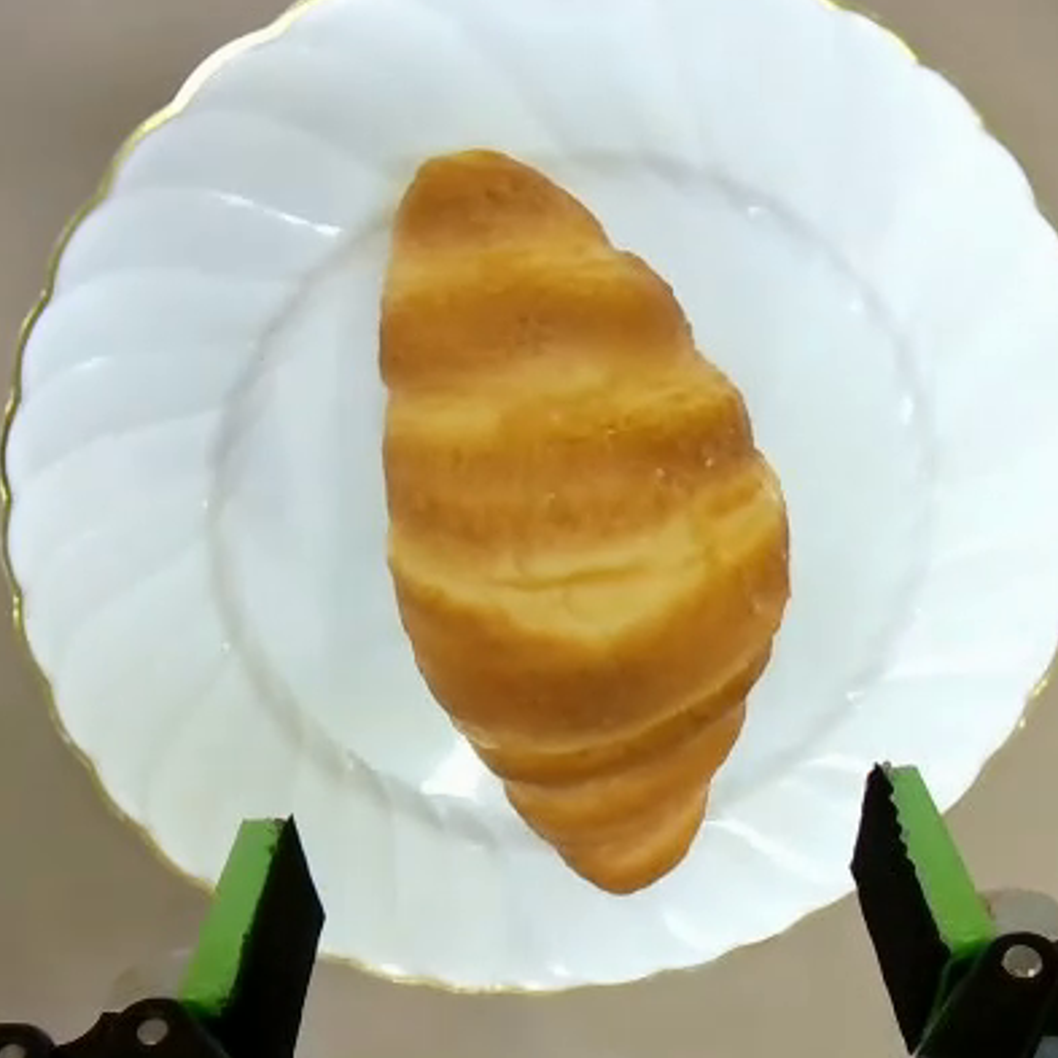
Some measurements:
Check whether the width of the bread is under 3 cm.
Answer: no
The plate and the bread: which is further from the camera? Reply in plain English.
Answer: Given the plate and the bread, the farther one from the lens is the plate.
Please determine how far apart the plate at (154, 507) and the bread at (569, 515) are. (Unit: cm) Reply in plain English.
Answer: As the crow flies, the plate to the bread is 7.9 cm.
